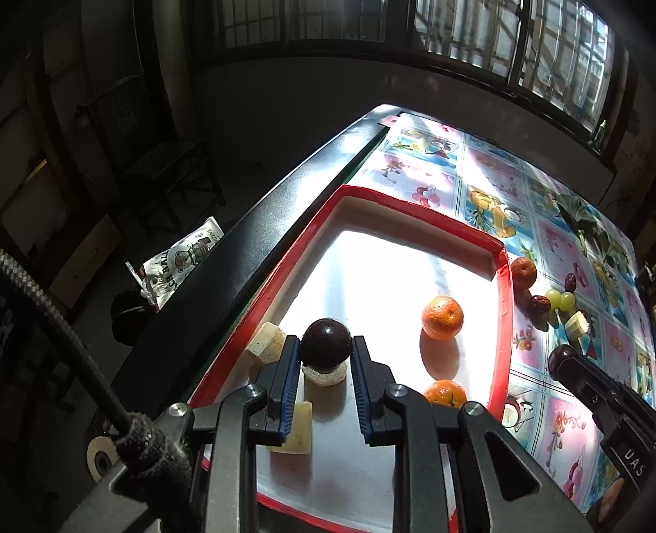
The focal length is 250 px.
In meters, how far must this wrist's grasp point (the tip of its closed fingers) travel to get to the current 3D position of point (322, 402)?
0.068

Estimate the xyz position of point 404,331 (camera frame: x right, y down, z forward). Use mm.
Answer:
(67, 45, 204)

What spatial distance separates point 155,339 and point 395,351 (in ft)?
0.704

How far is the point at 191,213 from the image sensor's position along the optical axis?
55.18 inches

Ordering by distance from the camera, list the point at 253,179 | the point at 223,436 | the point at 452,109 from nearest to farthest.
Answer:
1. the point at 223,436
2. the point at 452,109
3. the point at 253,179

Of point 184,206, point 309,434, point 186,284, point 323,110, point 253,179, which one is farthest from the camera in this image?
point 253,179

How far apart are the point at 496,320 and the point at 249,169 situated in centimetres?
186.5

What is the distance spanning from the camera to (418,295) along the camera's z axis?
22.4 cm

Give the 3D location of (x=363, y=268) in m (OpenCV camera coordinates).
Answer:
(0.037, -0.009, 0.241)

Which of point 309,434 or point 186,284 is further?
point 186,284

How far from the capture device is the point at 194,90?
4.127ft

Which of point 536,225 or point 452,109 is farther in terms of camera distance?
point 452,109

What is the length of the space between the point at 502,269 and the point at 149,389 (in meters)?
0.361

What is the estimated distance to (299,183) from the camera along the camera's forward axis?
319 millimetres

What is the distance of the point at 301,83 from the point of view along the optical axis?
109.7 cm

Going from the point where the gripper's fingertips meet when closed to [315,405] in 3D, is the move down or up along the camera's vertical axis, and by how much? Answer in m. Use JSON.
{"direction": "down", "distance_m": 0.058}

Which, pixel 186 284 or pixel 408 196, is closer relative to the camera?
pixel 186 284

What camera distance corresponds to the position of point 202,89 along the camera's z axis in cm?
125.1

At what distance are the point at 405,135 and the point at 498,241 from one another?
0.316 metres

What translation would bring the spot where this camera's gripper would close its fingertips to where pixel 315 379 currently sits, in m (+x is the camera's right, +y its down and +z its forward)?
(-0.006, 0.036, 0.034)

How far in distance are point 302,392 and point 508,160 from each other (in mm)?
586

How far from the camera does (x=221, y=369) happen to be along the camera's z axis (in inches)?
6.45

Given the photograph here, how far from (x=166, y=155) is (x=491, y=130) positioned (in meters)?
1.682

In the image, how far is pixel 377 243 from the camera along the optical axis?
26.0 centimetres

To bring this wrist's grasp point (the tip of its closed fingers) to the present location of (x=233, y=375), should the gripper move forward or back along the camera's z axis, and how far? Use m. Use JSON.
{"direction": "forward", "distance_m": 0.043}

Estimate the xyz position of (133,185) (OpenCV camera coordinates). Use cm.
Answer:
(-108.9, -52.1, 105.7)

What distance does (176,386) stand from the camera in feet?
0.557
